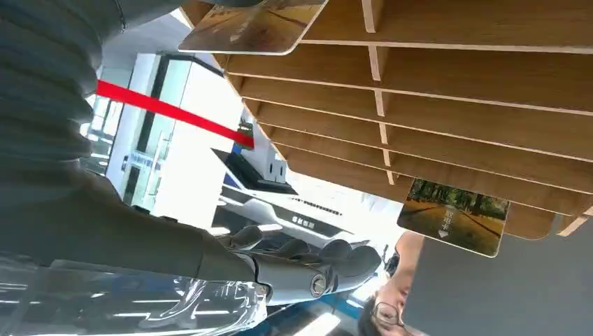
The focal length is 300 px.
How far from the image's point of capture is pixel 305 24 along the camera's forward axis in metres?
0.10

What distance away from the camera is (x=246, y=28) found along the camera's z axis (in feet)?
0.35
